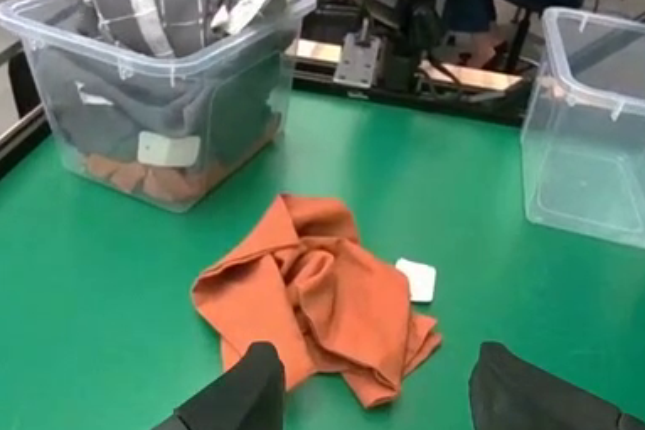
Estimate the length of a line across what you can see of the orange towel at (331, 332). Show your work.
True span ≈ 16.7 cm
Edge pixels: (241, 244), (396, 396)
Span in pixels = √((396 − 241)² + (396 − 244)²) = 217 px
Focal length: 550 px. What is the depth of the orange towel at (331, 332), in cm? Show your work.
Depth = focal length × true span / span in pixels = 550 × 16.7 / 217 = 42.3 cm
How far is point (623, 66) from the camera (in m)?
0.65
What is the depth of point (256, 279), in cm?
40.6
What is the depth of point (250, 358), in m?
0.10
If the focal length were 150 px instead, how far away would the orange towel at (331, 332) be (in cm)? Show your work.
Depth = focal length × true span / span in pixels = 150 × 16.7 / 217 = 11.5 cm
